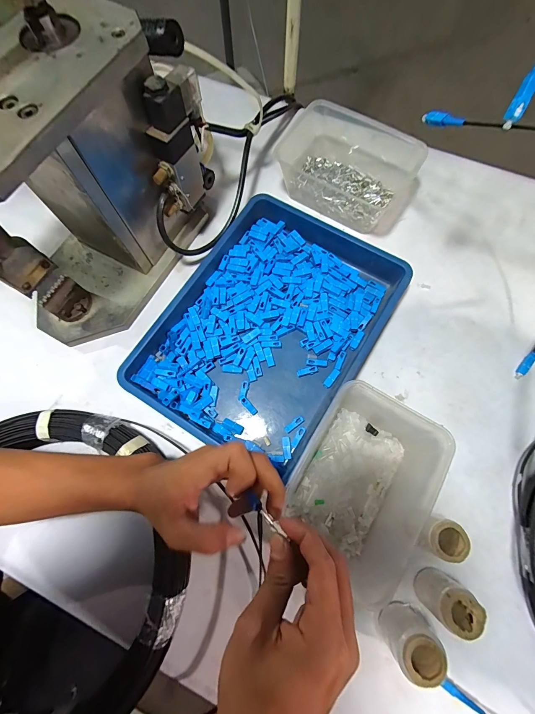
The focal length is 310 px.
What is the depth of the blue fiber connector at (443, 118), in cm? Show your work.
Edge pixels: (422, 117), (464, 122)
Actual span: about 4.0 cm
Span in pixels = sqrt((464 - 422)^2 + (122 - 117)^2) = 42 px
Depth = focal length * actual span / span in pixels = 310 * 4.0 / 42 = 29.5 cm
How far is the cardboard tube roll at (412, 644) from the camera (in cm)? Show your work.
Edge pixels: (389, 602), (439, 685)
Actual span: about 8.7 cm
Span in pixels = sqrt((439 - 389)^2 + (685 - 602)^2) = 97 px
Depth = focal length * actual span / span in pixels = 310 * 8.7 / 97 = 27.8 cm
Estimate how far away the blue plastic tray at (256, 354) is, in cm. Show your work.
Edge pixels: (339, 229), (198, 440)
Actual span: about 31.8 cm
Span in pixels = sqrt((339 - 198)^2 + (440 - 229)^2) = 254 px
Depth = focal length * actual span / span in pixels = 310 * 31.8 / 254 = 38.8 cm
